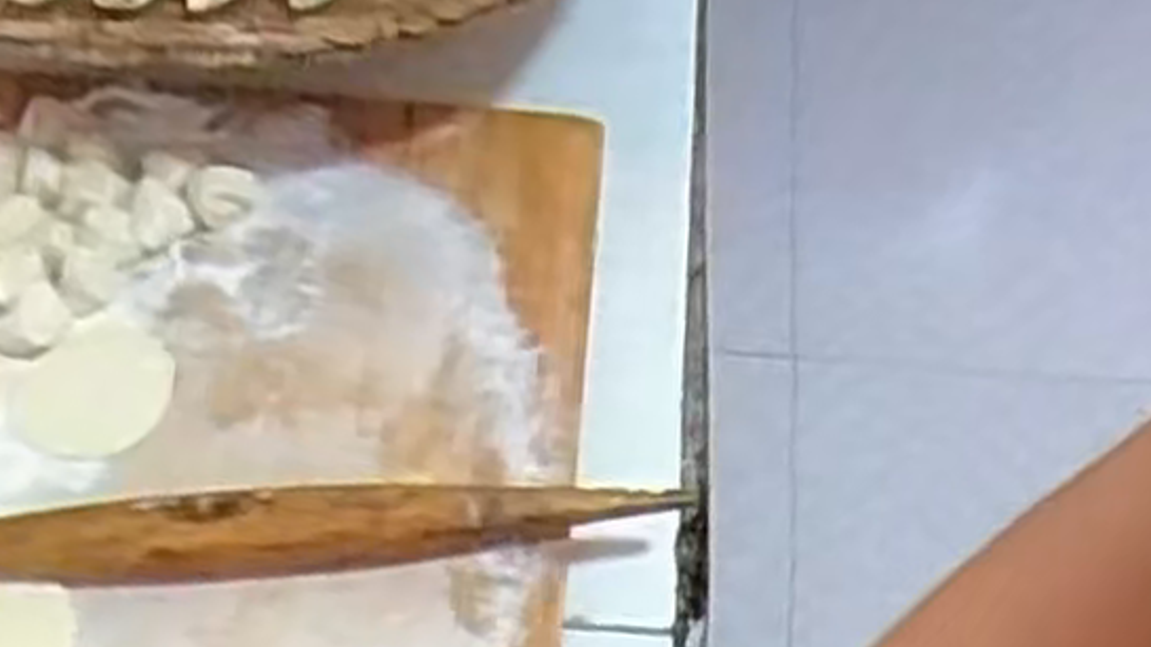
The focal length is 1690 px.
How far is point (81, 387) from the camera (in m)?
0.729
